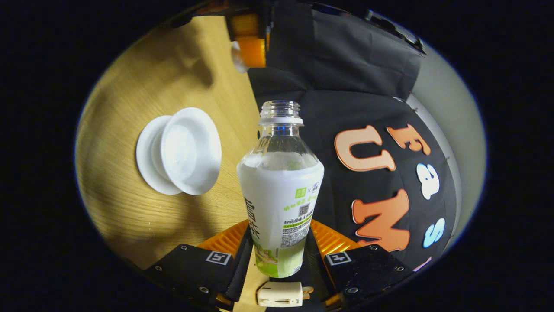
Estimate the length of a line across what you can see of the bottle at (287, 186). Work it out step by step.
Physical span ~ 5.1 cm
Opposite edges: (243, 196), (322, 179)
Span in pixels = sqrt((322 - 243)**2 + (196 - 179)**2) = 81 px
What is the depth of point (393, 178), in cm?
48.7
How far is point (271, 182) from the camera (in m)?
0.073
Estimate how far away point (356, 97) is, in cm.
77.7
